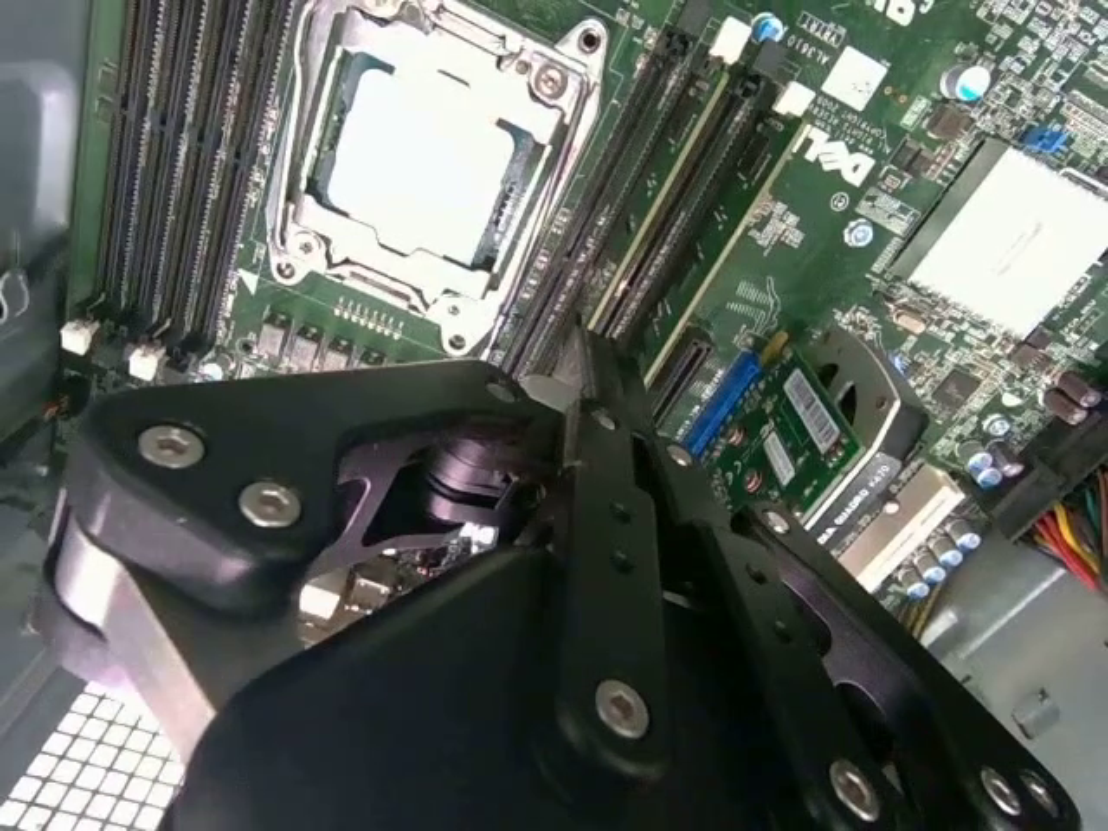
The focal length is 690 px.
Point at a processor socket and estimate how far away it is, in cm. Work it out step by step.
Pixel: (437, 130)
Edge pixels: (281, 146), (559, 193)
Size in the image = sqrt((559 - 281)^2 + (193 - 146)^2) = 282 px
Real size ≈ 7.7 cm
Distance from the camera = focal length * real size / size in the image = 690 * 7.7 / 282 = 18.8 cm
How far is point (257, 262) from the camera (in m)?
0.21
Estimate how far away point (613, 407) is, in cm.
13.1
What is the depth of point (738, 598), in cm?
8.8
